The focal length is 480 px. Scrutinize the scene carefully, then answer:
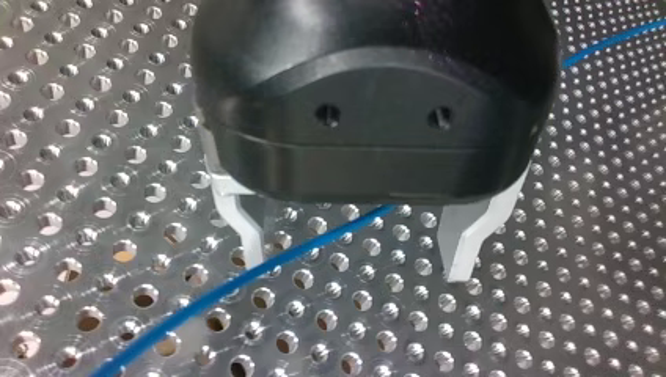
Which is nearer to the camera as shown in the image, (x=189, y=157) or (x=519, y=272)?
(x=189, y=157)

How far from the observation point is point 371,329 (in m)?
0.205

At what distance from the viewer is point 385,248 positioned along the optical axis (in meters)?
0.225

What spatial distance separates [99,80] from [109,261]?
0.276 feet

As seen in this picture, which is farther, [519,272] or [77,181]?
[519,272]

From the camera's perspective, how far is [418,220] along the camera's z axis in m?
0.238

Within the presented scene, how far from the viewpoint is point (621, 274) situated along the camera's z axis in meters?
0.273

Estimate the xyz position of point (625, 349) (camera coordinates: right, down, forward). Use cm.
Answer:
(15.0, 7.6, 24.9)

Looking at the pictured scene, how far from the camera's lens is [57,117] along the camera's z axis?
198 millimetres

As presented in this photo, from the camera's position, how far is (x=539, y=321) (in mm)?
238

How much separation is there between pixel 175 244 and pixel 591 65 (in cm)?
32.1

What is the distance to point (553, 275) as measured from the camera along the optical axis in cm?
25.3

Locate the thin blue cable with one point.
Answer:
[314,241]

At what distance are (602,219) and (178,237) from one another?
24.0 cm

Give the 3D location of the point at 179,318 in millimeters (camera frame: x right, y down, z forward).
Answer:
(-58, 42, 176)

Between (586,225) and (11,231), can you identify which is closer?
(11,231)

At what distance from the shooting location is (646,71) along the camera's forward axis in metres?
0.377

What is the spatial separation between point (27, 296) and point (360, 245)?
13.1 cm
